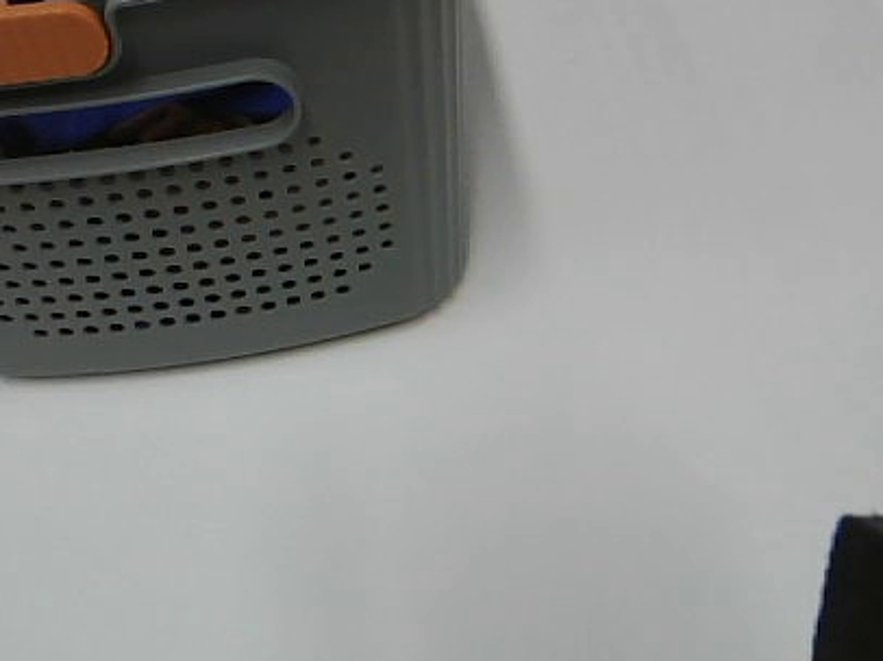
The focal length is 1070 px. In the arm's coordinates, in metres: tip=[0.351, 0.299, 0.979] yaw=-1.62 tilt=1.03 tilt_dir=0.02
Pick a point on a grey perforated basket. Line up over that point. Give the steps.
Grey perforated basket: at (205, 231)
Going straight down, the gripper lands: below the image
Gap right in the image ≈ -0.083 m
Gap up in the image ≈ 0.215 m
Image right, in the arm's axes = (cos(yaw), sin(yaw)) = (cos(-1.62), sin(-1.62)) = (-0.049, -0.999)
Image up, in the arm's axes = (-sin(yaw), cos(yaw)) = (0.999, -0.049)
Move = gap right * image right + gap up * image up = -0.083 * (-0.049, -0.999) + 0.215 * (0.999, -0.049) = (0.219, 0.072) m
Target = tip + move = (0.351, 0.299) + (0.219, 0.072) = (0.570, 0.371) m
Distance to move = sqrt(0.219^2 + 0.072^2) = 0.231 m
Lined up already (within 0.02 m)? 0.231 >= 0.02, so no
